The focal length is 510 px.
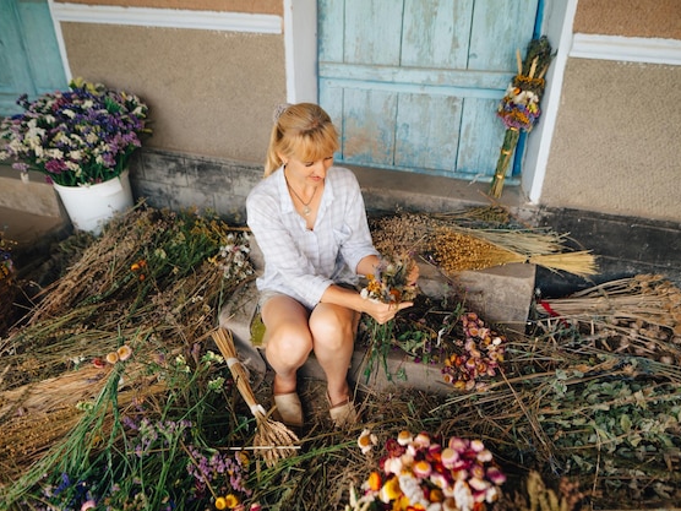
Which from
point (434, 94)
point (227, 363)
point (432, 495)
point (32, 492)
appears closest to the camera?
point (432, 495)

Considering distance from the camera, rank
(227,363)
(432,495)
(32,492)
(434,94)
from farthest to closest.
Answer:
(434,94) → (227,363) → (32,492) → (432,495)

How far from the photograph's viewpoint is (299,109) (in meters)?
2.10

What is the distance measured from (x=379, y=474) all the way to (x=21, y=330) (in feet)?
7.24

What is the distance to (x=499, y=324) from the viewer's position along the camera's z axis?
270 cm

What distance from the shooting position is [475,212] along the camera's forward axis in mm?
2977

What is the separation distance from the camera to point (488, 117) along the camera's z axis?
10.4 ft

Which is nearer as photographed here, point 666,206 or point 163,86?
point 666,206

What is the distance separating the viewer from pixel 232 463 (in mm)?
2222

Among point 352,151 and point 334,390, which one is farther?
point 352,151

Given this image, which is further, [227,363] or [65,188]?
[65,188]

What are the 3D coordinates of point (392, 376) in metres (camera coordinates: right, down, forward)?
(0.26, 0.61, 2.58)

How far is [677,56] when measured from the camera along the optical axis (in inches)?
95.0

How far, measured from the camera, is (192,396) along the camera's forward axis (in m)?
2.50

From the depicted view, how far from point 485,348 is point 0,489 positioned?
2.18 m

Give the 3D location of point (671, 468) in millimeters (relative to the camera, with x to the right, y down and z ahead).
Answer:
(1311, 843, 2024)

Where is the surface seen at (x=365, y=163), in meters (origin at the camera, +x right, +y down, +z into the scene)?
(0.17, -0.63, 3.53)

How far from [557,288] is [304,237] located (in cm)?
162

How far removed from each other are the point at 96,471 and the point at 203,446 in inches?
17.5

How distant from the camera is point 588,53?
253 cm

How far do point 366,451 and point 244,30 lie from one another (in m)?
2.46

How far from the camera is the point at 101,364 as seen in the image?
8.37 ft

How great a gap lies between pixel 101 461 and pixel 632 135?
2.99 metres
